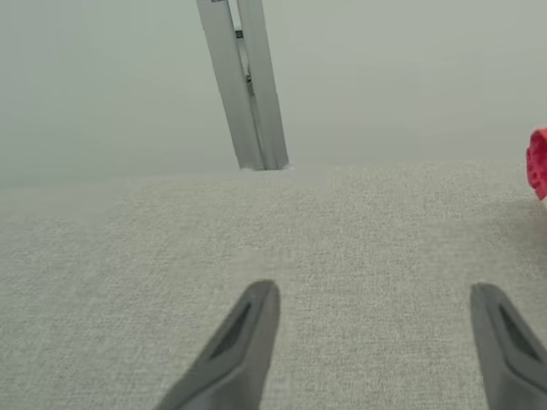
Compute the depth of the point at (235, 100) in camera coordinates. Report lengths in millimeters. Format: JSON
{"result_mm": 716}
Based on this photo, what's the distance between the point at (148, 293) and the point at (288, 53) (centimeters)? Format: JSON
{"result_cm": 46.6}
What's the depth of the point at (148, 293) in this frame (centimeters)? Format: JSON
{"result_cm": 28.9}
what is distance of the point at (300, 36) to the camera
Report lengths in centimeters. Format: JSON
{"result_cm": 65.8}
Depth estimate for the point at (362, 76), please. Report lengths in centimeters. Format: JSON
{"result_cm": 66.5}
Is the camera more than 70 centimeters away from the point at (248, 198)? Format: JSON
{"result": false}
